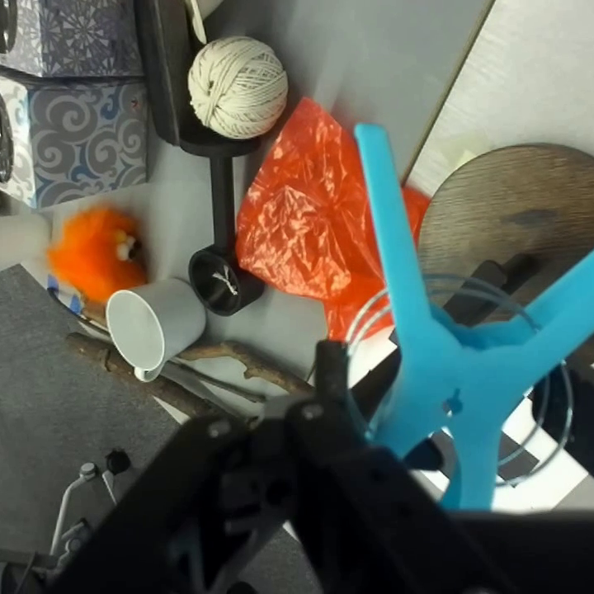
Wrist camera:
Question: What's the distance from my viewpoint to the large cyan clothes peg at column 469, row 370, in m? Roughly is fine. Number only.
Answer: 0.15

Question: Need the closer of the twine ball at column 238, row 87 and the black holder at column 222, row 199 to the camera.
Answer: twine ball

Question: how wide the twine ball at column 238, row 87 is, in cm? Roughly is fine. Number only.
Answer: 8

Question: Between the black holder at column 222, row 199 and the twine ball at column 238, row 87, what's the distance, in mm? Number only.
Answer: 113

